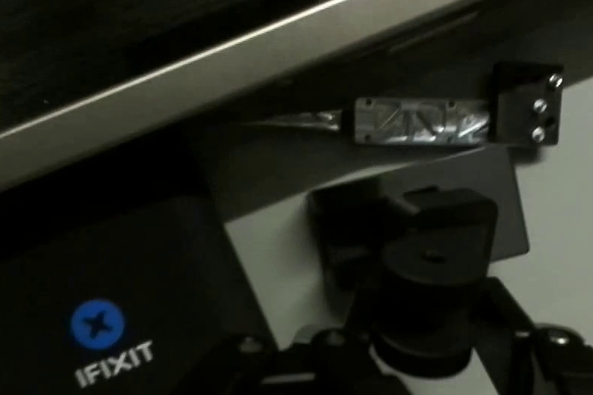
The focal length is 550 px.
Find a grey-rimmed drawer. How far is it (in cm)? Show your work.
Position in the image: (182, 89)
Edge pixels: (186, 58), (206, 109)
Size in the image = sqrt((206 - 186)**2 + (109 - 58)**2) = 55 px
Physical size ~ 1.7 cm
Depth = focal length * physical size / size in the image = 550 * 1.7 / 55 = 17.0 cm
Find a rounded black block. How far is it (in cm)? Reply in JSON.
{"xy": [435, 266], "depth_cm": 14.8}
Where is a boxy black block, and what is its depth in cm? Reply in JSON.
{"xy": [341, 226], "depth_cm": 23.1}
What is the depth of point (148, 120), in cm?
18.4
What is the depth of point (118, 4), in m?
1.006
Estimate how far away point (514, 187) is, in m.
0.216
